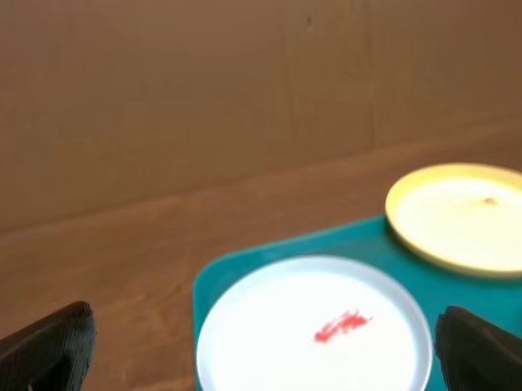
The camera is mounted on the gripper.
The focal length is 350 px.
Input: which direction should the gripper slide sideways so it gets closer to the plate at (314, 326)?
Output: right
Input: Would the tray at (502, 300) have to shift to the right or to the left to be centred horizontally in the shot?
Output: left
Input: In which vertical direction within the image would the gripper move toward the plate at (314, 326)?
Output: down
